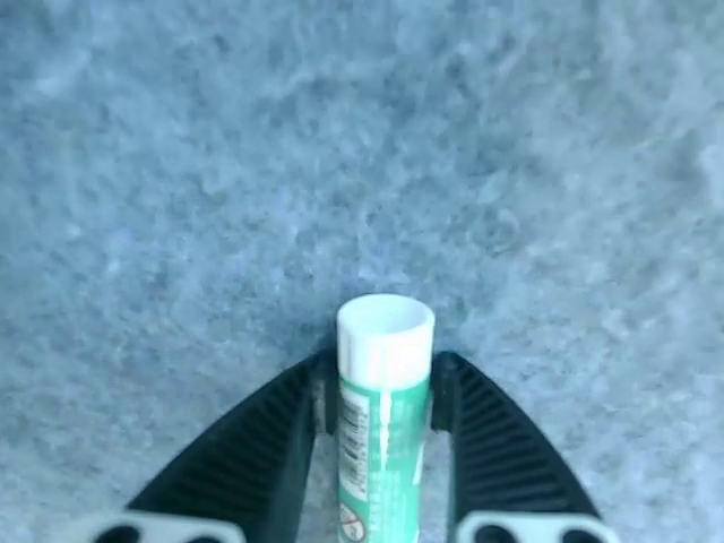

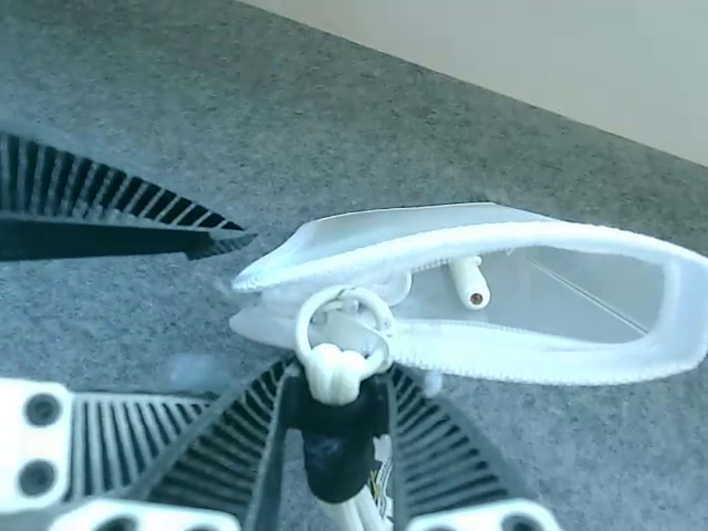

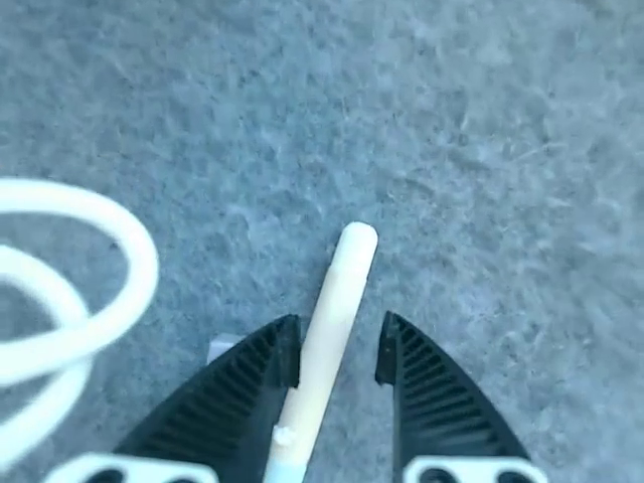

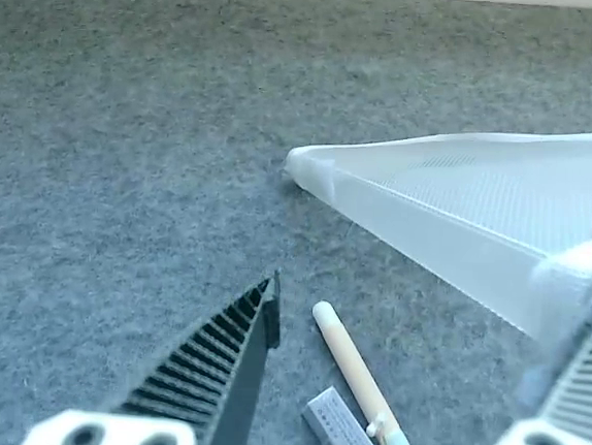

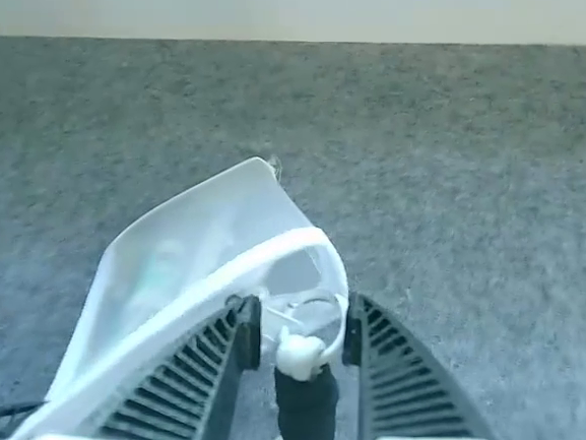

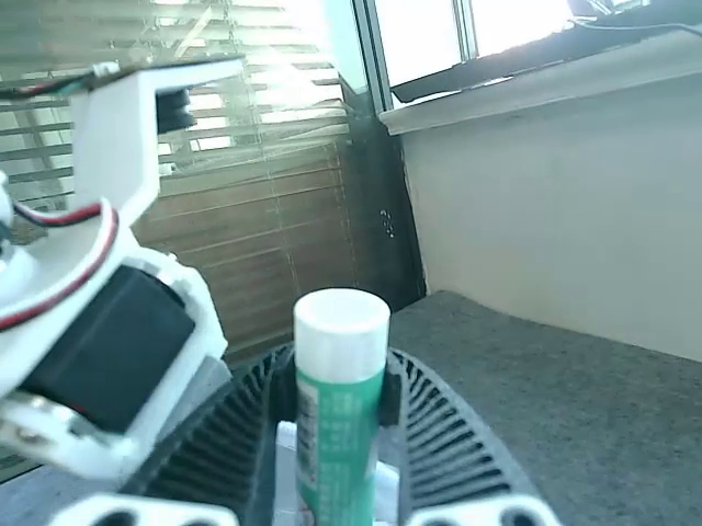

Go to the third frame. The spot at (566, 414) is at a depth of 0.133 m.
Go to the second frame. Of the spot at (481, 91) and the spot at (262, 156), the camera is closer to the spot at (262, 156).
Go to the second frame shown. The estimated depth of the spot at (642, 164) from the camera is 0.382 m.
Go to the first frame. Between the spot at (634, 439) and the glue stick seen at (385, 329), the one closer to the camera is the glue stick seen at (385, 329).
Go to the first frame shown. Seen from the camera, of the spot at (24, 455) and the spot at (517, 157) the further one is the spot at (24, 455).
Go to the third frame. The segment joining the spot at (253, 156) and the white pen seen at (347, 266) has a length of 0.047 m.
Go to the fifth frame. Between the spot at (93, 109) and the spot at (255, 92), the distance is 0.144 m.
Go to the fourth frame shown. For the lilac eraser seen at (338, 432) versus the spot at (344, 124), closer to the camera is the lilac eraser seen at (338, 432).
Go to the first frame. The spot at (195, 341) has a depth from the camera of 0.120 m.
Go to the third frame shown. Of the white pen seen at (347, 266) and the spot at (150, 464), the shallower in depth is the spot at (150, 464).
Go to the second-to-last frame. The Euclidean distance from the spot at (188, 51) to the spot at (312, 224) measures 0.227 m.
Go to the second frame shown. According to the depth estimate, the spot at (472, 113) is 0.415 m from the camera.
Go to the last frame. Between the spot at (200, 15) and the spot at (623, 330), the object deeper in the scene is the spot at (200, 15).
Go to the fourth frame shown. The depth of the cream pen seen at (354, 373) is 0.228 m.
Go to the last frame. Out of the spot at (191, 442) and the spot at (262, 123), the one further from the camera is the spot at (262, 123).
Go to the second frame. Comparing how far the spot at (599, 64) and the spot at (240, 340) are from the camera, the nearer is the spot at (240, 340).
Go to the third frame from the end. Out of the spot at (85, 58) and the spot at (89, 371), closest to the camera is the spot at (89, 371).
